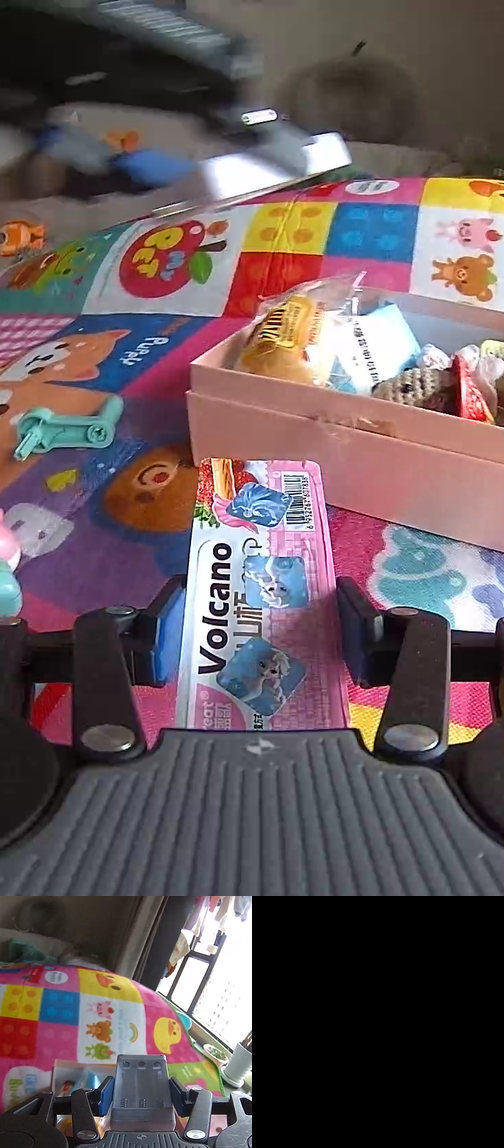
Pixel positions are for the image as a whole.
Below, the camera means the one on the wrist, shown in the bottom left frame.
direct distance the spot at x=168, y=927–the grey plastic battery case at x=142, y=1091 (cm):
104.8
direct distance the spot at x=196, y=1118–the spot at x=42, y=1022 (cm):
40.0
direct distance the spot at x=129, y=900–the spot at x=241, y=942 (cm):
198.8
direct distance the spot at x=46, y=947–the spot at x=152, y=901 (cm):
59.9
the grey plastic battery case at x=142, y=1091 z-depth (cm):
12.6
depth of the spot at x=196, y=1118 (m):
0.066
